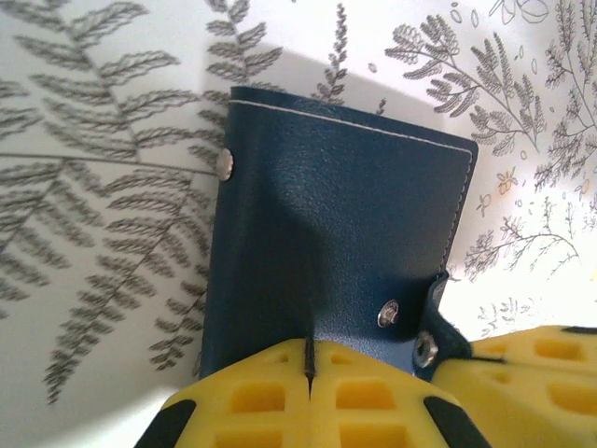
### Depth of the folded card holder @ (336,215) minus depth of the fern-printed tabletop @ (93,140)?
2.0 cm.

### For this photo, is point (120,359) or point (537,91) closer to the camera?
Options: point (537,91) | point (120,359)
point (120,359)

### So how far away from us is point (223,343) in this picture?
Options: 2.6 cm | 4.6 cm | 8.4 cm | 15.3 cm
8.4 cm

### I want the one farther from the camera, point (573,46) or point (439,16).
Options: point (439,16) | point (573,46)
point (573,46)

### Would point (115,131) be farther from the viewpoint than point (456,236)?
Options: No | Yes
No

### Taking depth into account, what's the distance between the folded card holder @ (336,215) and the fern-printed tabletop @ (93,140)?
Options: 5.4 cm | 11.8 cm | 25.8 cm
5.4 cm

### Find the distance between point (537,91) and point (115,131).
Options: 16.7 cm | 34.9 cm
16.7 cm

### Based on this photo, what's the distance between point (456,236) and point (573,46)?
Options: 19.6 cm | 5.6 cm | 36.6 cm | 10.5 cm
10.5 cm

